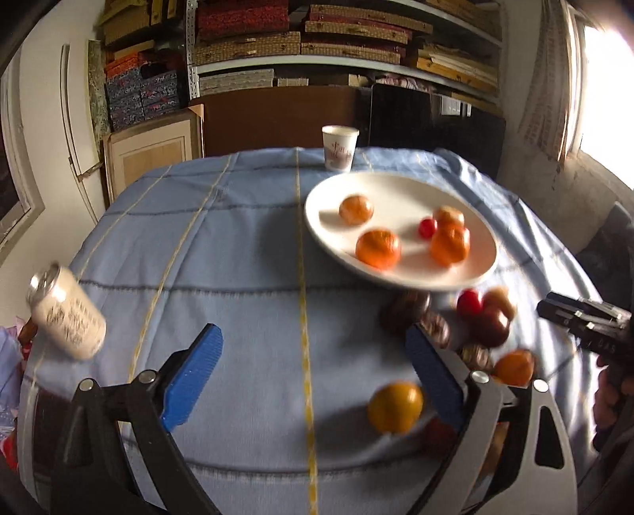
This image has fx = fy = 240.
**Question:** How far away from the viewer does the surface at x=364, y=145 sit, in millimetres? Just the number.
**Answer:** 1193

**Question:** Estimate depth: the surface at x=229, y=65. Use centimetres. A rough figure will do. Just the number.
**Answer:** 86

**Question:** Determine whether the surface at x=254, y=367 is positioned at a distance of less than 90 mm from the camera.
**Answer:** nope

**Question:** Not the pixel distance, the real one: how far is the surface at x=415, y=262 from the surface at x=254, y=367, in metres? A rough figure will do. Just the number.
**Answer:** 0.20

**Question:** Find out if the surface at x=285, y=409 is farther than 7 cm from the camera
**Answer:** yep

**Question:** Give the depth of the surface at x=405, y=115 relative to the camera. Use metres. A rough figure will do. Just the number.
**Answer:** 1.03

